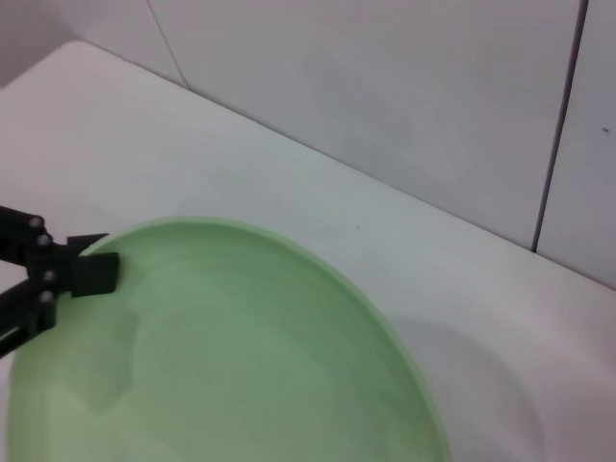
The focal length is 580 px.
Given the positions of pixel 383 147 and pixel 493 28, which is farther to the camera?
pixel 383 147

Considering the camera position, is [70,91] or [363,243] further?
[70,91]

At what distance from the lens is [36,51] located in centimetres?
85.1

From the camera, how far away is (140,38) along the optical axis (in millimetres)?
609

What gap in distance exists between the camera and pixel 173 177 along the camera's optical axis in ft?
1.814

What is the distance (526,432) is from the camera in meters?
0.365

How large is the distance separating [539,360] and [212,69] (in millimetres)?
382

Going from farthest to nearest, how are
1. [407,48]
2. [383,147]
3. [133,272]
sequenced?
[383,147]
[407,48]
[133,272]

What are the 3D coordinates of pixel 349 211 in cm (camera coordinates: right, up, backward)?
(3.0, 1.8, -49.2)

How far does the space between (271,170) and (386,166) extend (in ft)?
0.367

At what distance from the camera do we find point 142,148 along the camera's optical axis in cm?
58.6

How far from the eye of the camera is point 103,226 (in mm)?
531

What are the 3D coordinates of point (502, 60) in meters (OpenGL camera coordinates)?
(0.104, 0.095, -0.324)

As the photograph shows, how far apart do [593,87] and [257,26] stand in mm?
257

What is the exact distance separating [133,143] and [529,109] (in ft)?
1.311

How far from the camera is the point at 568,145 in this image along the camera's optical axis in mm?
340

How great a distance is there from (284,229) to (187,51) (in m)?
0.209

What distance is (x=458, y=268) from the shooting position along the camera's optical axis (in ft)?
1.449

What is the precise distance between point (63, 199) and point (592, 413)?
480 mm

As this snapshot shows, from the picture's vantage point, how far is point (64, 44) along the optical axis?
0.725 meters

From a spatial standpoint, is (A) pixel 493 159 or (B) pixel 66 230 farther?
(B) pixel 66 230

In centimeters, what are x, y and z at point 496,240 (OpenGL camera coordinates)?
(14.0, -0.6, -45.1)

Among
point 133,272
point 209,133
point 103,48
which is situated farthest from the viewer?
point 103,48
